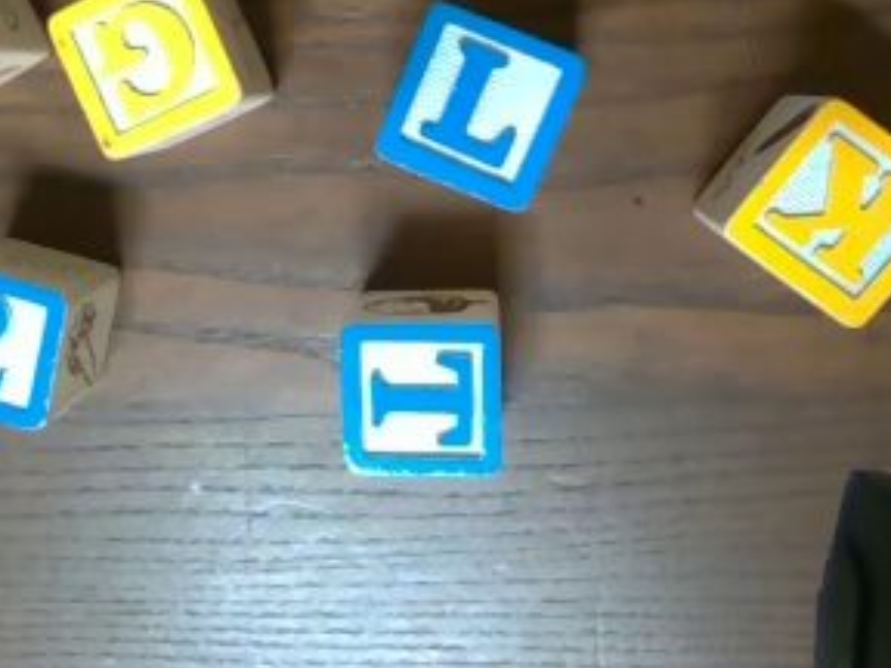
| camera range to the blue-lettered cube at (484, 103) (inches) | 7.1 |
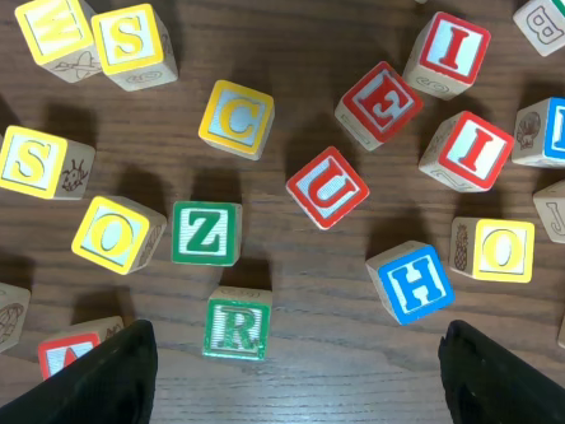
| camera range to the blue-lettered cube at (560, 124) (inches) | 8.0 |
